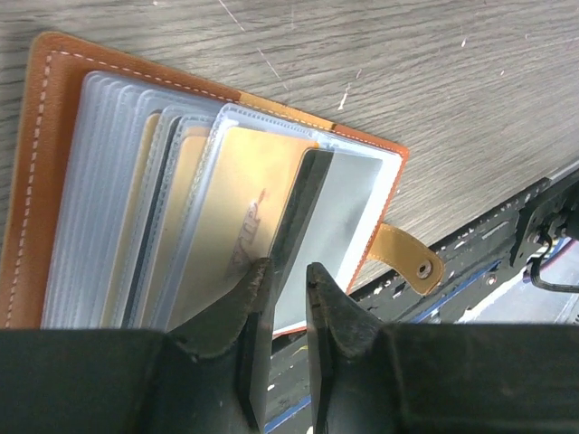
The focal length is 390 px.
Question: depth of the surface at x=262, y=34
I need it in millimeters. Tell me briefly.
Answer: Measured from the camera, the surface at x=262, y=34 is 124 mm away.

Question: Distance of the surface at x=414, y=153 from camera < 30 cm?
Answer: Yes

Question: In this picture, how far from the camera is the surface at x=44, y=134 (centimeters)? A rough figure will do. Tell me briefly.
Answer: The depth of the surface at x=44, y=134 is 9 cm.

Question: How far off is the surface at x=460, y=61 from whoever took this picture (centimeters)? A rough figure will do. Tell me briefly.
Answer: The distance between the lens and the surface at x=460, y=61 is 19 cm.

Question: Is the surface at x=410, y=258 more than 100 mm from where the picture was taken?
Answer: Yes

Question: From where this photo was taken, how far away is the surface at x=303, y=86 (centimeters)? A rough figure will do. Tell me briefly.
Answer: The surface at x=303, y=86 appears at a camera distance of 14 cm.

